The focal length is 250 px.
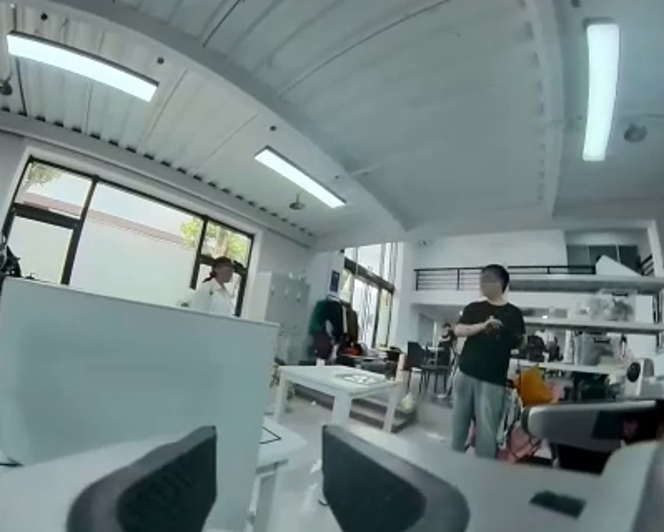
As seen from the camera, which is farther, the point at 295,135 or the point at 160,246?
the point at 160,246

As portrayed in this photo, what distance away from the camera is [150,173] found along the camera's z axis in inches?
99.80

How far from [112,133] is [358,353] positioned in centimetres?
494.7

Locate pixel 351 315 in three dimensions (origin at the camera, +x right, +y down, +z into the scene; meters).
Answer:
(0.406, 0.950, 4.911)

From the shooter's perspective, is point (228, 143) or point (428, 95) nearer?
point (428, 95)

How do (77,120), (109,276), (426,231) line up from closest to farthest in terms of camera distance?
(77,120)
(109,276)
(426,231)

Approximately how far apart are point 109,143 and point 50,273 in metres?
1.675

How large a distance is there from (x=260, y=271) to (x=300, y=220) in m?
1.145

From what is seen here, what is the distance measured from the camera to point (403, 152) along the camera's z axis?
8.157ft

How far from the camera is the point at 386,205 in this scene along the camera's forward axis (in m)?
3.271

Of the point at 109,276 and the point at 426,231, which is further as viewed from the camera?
the point at 426,231

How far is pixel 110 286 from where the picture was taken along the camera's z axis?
228.1 cm

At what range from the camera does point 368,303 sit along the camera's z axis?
17.095ft

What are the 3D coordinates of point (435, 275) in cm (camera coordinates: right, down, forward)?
(233.6, 16.7, 573.0)

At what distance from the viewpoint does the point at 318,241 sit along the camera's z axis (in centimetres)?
475.3

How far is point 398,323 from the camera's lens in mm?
5246

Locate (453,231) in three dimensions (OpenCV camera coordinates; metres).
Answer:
(1.680, -0.493, 3.493)

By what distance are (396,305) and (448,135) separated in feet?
12.294

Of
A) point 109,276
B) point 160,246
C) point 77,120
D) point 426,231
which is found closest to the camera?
point 77,120

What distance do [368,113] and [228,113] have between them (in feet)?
4.001

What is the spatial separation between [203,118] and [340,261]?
3.564 metres

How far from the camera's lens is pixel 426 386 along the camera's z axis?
14.071 feet

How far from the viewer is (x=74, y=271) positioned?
6.347 ft
